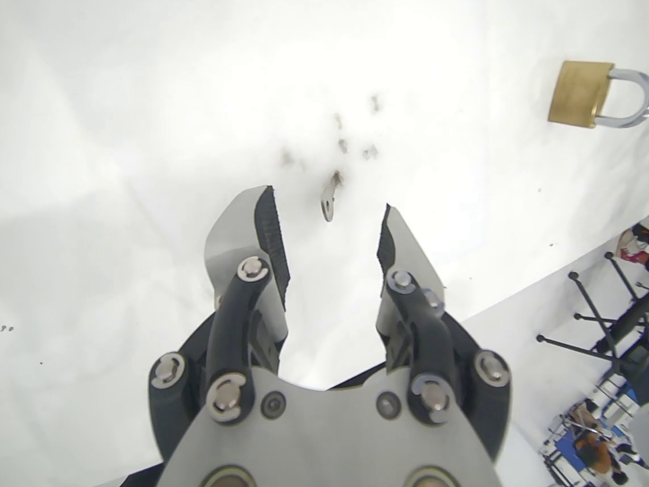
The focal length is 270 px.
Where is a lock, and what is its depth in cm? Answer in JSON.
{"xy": [582, 94], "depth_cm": 18.3}
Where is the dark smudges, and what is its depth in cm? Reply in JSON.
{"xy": [342, 144], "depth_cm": 15.1}
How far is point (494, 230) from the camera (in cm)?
24.8
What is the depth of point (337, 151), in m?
0.151
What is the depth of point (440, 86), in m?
0.159
